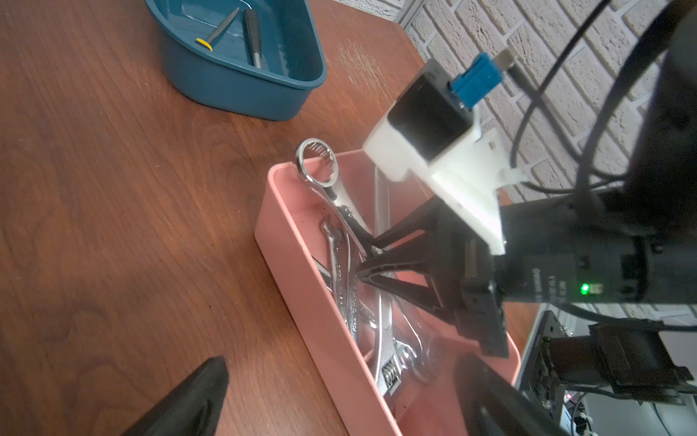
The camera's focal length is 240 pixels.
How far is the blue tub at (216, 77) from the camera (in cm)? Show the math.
True size ≈ 15.3 cm
Edge pixels: (163, 60), (325, 60)
Size in pixels = 325 - 163 = 162 px
Depth = focal length × true size / size in pixels = 240 × 15.3 / 162 = 22.7 cm
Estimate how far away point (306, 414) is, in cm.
18.8
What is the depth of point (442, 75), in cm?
12.7
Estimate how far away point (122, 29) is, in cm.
23.2
